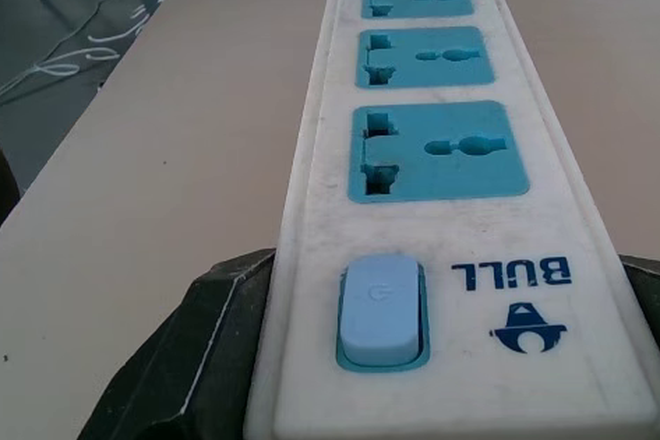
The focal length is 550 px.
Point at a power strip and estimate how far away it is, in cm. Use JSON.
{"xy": [458, 352], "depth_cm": 7.3}
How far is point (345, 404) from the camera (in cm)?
6.8
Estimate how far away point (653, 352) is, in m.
0.072
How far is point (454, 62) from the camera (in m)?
0.145
